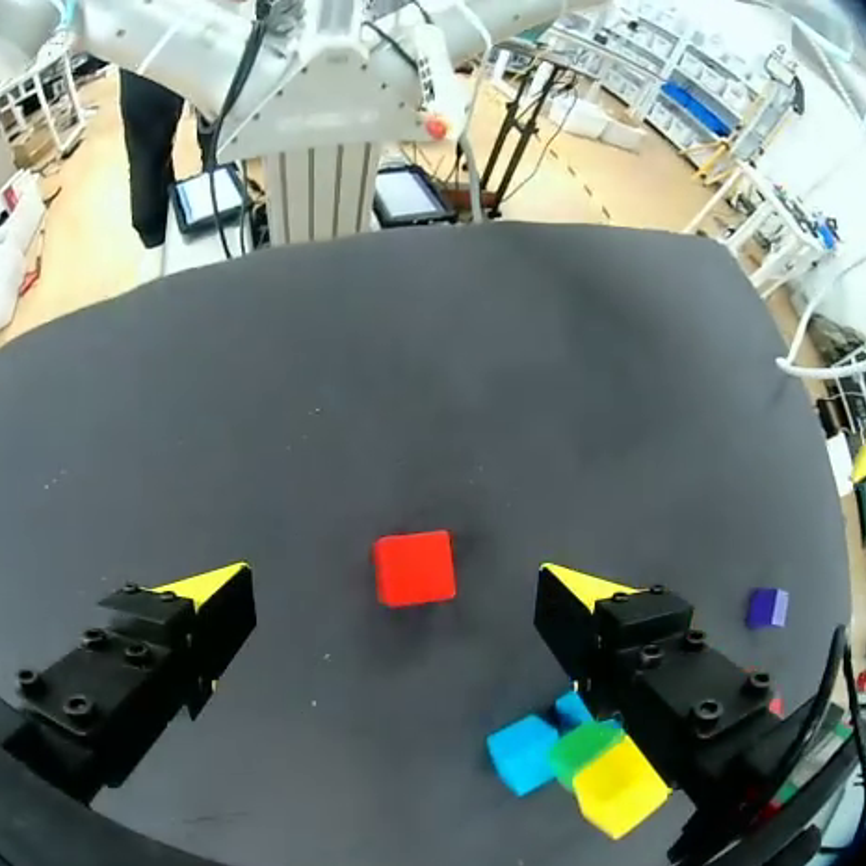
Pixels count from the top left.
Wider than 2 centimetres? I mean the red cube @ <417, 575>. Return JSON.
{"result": true}

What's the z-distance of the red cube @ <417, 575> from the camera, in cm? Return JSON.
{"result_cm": 16.1}

